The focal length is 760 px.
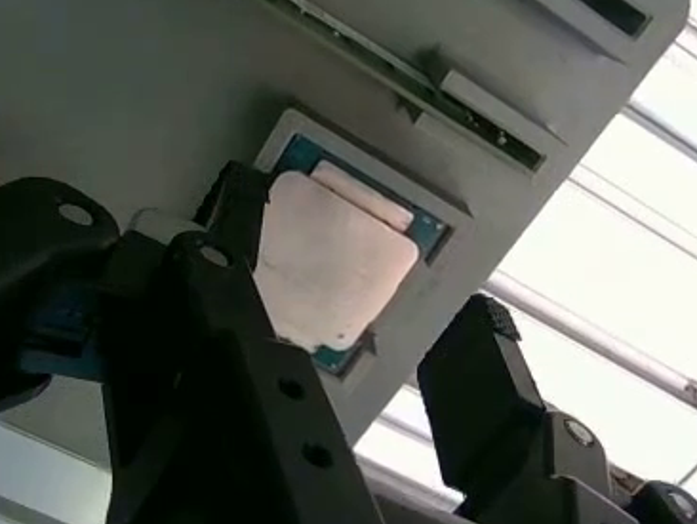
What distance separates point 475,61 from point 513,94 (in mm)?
13

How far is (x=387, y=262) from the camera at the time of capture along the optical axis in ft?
0.652

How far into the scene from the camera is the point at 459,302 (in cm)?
22.2

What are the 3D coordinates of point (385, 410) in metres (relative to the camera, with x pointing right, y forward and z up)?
(0.012, 0.243, -0.048)

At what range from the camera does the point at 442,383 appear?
5.89 inches

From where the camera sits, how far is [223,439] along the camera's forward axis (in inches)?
3.28

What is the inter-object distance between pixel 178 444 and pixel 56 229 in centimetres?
3.5

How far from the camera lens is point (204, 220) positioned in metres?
0.147

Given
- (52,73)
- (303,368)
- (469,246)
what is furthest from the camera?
(469,246)

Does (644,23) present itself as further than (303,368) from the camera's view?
Yes

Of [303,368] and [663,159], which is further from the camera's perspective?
[663,159]

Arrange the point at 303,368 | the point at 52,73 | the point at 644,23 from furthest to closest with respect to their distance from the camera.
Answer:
the point at 52,73, the point at 644,23, the point at 303,368

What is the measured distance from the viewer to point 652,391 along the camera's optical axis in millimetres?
246

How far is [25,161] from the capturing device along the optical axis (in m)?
0.199

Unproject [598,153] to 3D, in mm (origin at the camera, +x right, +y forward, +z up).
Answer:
(68, 212, 29)

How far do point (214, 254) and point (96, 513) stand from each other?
18.2cm

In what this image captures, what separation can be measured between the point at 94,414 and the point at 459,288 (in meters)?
0.120

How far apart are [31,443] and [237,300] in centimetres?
17.4

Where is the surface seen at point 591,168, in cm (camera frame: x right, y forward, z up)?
(6.7, 21.3, 2.5)

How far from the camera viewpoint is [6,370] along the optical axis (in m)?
0.098

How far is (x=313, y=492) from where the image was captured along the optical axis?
2.89 inches

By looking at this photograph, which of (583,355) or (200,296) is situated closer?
(200,296)
